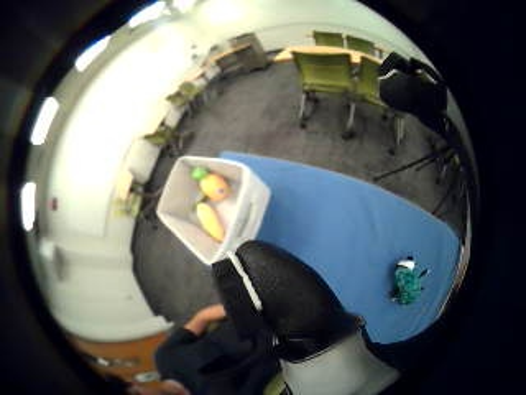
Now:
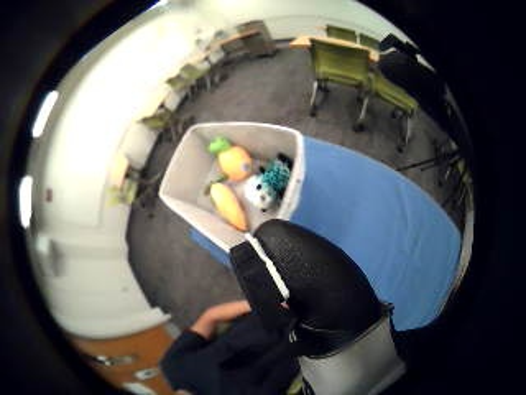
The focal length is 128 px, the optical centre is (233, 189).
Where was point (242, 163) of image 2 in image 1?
[217, 188]
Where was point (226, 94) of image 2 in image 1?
[222, 111]
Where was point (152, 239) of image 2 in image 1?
[155, 250]
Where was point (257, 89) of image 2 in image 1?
[250, 104]
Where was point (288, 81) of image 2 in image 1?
[280, 94]
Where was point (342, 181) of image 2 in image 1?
[306, 196]
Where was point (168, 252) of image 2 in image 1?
[170, 263]
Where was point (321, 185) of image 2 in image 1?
[285, 200]
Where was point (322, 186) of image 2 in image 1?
[286, 201]
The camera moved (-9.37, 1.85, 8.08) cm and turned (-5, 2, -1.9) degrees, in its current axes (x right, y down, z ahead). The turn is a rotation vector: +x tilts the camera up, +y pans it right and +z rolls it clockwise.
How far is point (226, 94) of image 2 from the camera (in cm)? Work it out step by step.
Same point in image 1: (222, 111)
Lens distortion: too large to triangulate
Depth ≈ 185.9 cm
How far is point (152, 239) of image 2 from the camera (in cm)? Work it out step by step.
Same point in image 1: (155, 250)
Lens distortion: too large to triangulate
Depth ≈ 173.6 cm
